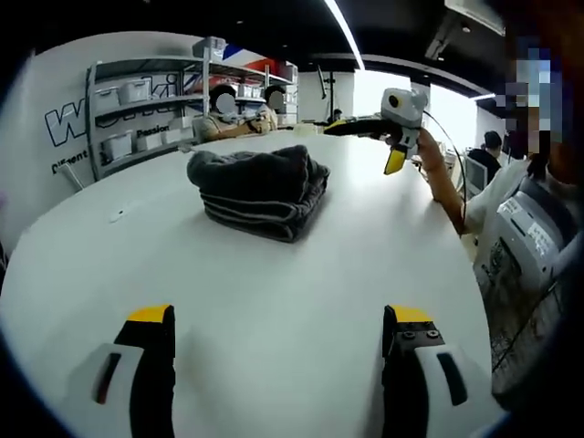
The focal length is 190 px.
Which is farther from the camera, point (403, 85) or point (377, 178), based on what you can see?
point (403, 85)

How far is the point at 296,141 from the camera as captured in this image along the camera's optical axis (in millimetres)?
983

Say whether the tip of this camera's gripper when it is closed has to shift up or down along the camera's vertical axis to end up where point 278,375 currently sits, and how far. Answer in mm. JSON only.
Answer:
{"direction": "down", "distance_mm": 53}

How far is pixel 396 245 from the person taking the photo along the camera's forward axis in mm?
221

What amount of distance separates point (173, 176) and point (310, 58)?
5.46 m

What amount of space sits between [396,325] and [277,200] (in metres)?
0.18

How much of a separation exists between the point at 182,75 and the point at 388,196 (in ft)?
10.85

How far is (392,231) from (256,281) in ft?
0.66

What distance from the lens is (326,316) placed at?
14.2cm

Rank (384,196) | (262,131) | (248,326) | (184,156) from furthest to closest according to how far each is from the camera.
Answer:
(262,131) > (184,156) > (384,196) > (248,326)

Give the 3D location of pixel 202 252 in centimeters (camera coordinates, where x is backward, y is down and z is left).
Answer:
(-20.6, 3.7, 10.0)

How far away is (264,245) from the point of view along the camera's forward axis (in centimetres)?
22.3

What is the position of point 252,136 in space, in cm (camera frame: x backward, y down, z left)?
(-128.3, -60.2, 25.9)

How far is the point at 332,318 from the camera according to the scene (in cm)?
14.0

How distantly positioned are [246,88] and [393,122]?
345.2cm

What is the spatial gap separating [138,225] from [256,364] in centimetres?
28.5

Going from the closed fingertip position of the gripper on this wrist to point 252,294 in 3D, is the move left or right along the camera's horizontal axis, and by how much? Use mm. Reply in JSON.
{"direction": "left", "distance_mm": 29}

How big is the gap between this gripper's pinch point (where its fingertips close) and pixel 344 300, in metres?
0.06

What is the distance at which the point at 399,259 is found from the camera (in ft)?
0.65

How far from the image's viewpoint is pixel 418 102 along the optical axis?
23.0cm

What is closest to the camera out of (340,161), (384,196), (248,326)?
(248,326)

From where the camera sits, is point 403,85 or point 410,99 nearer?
point 410,99

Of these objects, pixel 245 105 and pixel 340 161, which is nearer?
pixel 340 161

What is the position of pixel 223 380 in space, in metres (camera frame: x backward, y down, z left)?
(-0.091, 0.107, 0.044)

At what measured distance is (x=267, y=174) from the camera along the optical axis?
8.51 inches

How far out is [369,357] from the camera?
105mm

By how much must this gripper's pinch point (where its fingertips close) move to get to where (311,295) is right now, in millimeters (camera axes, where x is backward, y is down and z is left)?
(-37, 16, -23)
